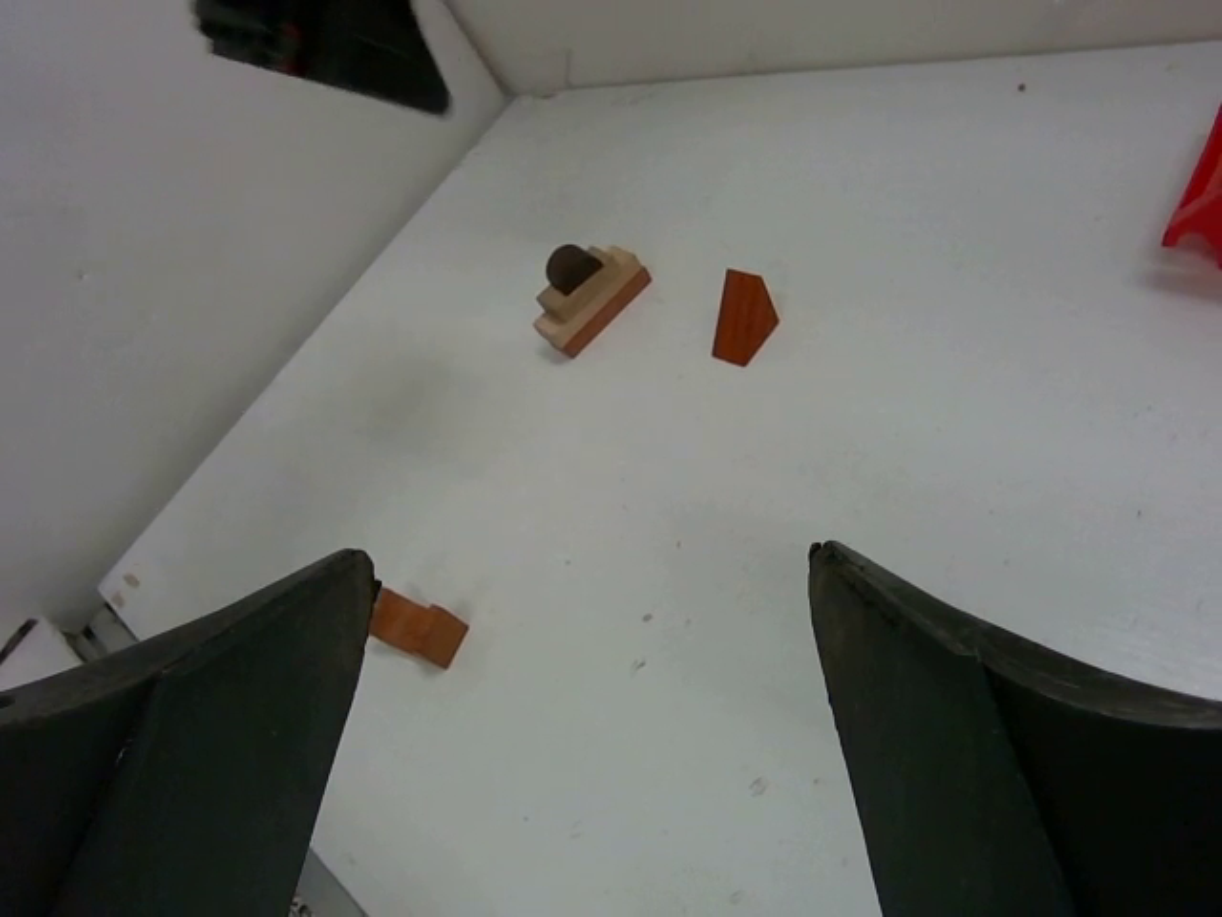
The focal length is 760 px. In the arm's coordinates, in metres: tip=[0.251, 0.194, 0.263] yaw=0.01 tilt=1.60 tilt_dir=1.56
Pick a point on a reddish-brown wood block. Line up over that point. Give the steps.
Reddish-brown wood block: at (749, 319)
Going straight down, the gripper lands at: (853, 855)
Gap right in the picture ~ 0.009 m, after correcting for the viewing angle (in raw pixels, the point is left of the landing spot)
Gap up in the picture ~ 0.305 m
Picture right, in the arm's axes = (cos(yaw), sin(yaw)) = (cos(0.01), sin(0.01)) = (1.000, 0.010)
Picture up, in the arm's axes = (-sin(yaw), cos(yaw)) = (-0.010, 1.000)
Move = gap right * picture right + gap up * picture up = 0.009 * (1.000, 0.010) + 0.305 * (-0.010, 1.000) = (0.006, 0.305) m
Target = tip + move = (0.251, 0.194) + (0.006, 0.305) = (0.257, 0.499) m
Length of the move = sqrt(0.006**2 + 0.305**2) = 0.305 m
Already lined up (within 0.02 m)? 0.305 >= 0.02, so no
